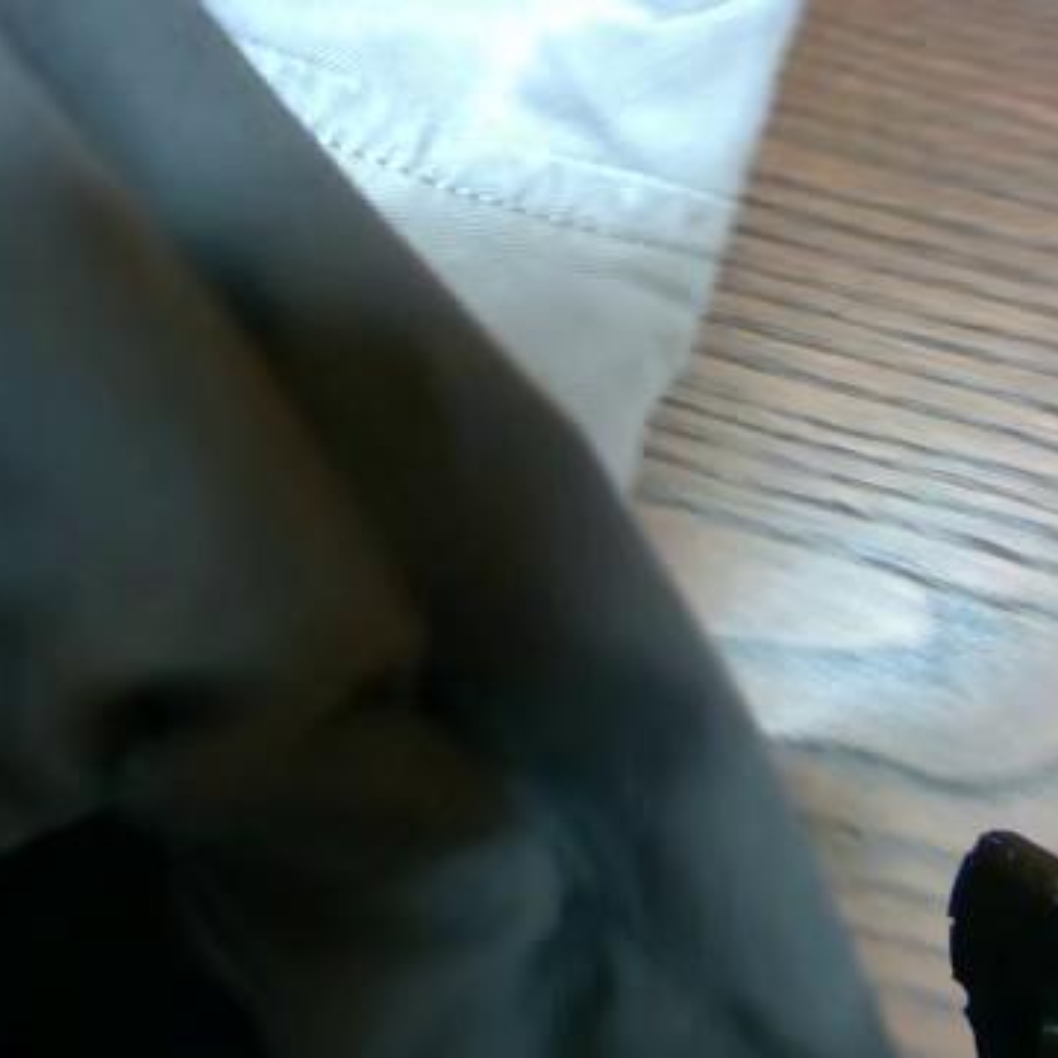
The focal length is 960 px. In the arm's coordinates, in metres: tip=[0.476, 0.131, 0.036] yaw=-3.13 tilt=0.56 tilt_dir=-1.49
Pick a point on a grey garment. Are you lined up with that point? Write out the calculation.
Grey garment: pixel (116, 518)
Where the gripper would land: (559, 791)
Error right in the picture: about -0.067 m
Error up in the picture: about 0.040 m
Picture right, in the arm's axes = (cos(yaw), sin(yaw)) = (cos(-3.13), sin(-3.13)) = (-1.000, -0.012)
Picture up, in the arm's axes = (-sin(yaw), cos(yaw)) = (0.012, -1.000)
Move = error right * picture right + error up * picture up = -0.067 * (-1.000, -0.012) + 0.040 * (0.012, -1.000) = (0.067, -0.039) m
New position = tip + move = (0.476, 0.131) + (0.067, -0.039) = (0.543, 0.092) m
Length of the move = sqrt(0.067^2 + (-0.039)^2) = 0.078 m
Lined up (within 0.02 m)? 0.078 >= 0.02, so no
